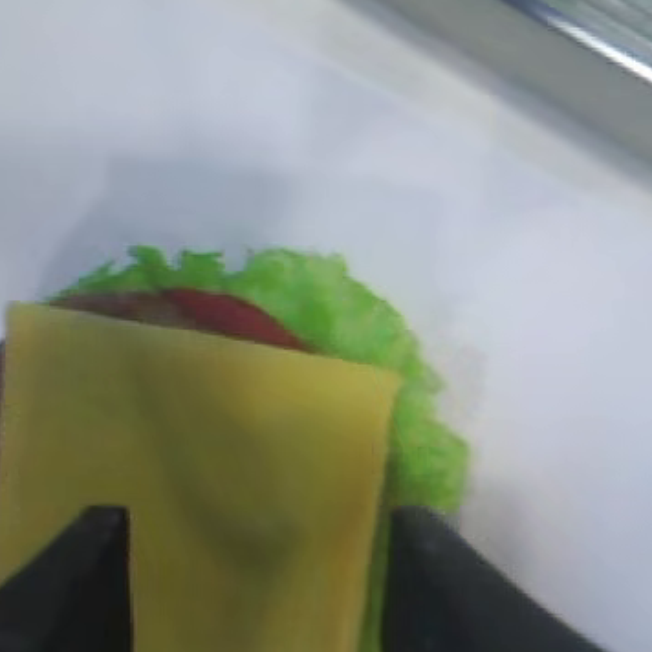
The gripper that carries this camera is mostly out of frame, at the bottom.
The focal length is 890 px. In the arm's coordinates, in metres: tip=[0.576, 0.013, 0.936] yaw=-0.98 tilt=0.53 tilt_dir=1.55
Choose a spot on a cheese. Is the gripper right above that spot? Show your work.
Cheese: at (240, 449)
Where the gripper would land: (367, 553)
Offset right in the picture ≈ -0.024 m
Offset up in the picture ≈ 0.018 m
Picture right, in the arm's axes = (cos(yaw), sin(yaw)) = (cos(-0.98), sin(-0.98)) = (0.557, -0.830)
Picture up, in the arm's axes = (-sin(yaw), cos(yaw)) = (0.830, 0.557)
Move = offset right × picture right + offset up × picture up = -0.024 × (0.557, -0.830) + 0.018 × (0.830, 0.557) = (0.002, 0.030) m
Target = tip + move = (0.576, 0.013) + (0.002, 0.030) = (0.578, 0.043) m
Distance to move = √(0.002² + 0.030²) = 0.030 m
Lined up (within 0.02 m)? 0.030 ≥ 0.02, so no
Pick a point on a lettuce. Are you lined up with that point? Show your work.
Lettuce: at (304, 290)
Where the gripper would land: (367, 553)
Offset right in the picture ≈ -0.022 m
Offset up in the picture ≈ 0.048 m
Picture right, in the arm's axes = (cos(yaw), sin(yaw)) = (cos(-0.98), sin(-0.98)) = (0.557, -0.830)
Picture up, in the arm's axes = (-sin(yaw), cos(yaw)) = (0.830, 0.557)
Move = offset right × picture right + offset up × picture up = -0.022 × (0.557, -0.830) + 0.048 × (0.830, 0.557) = (0.028, 0.045) m
Target = tip + move = (0.576, 0.013) + (0.028, 0.045) = (0.604, 0.058) m
Distance to move = √(0.028² + 0.045²) = 0.053 m
Lined up (within 0.02 m)? 0.053 ≥ 0.02, so no
